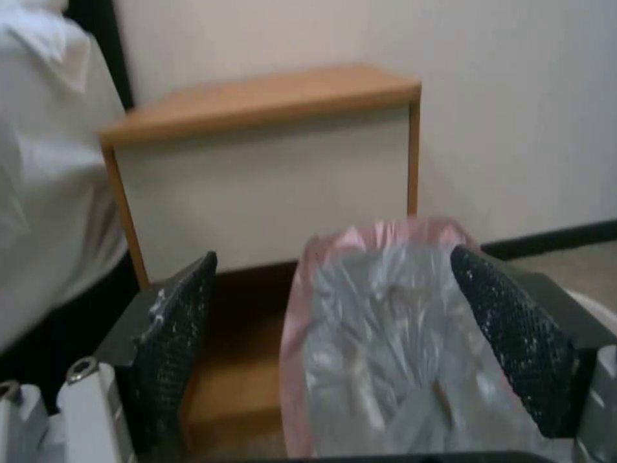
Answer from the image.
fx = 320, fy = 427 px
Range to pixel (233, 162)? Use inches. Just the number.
15.9
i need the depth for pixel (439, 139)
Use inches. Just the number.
30.0
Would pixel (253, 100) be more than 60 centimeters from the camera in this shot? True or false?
false
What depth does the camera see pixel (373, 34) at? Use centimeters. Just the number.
67.0
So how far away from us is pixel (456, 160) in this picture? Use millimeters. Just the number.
784
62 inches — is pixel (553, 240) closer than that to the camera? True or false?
true
